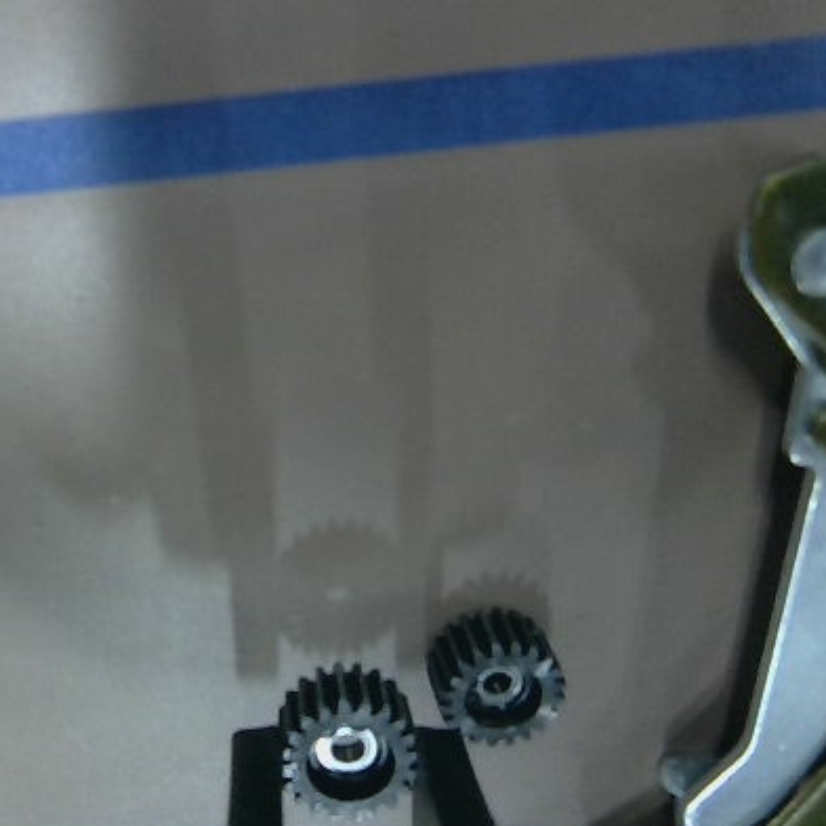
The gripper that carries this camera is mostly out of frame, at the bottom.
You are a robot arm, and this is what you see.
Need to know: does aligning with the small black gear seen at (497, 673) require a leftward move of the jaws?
No

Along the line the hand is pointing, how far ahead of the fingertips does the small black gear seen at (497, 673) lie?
About 0.8 cm

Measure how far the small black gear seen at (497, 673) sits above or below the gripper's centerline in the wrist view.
Up 1.7 cm

